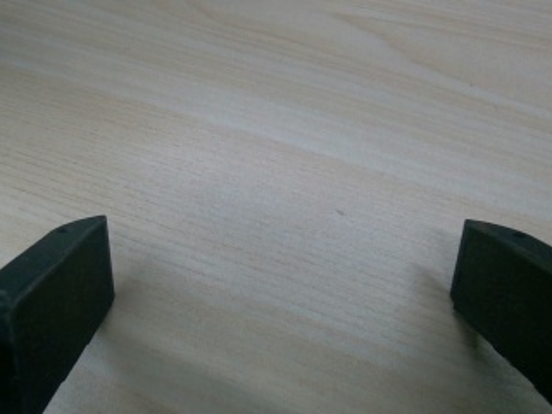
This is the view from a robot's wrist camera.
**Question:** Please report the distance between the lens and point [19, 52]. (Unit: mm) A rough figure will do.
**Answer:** 100

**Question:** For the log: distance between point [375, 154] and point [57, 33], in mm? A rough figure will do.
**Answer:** 97

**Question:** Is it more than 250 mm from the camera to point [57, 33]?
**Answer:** no

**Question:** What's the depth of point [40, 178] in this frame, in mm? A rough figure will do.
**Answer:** 81

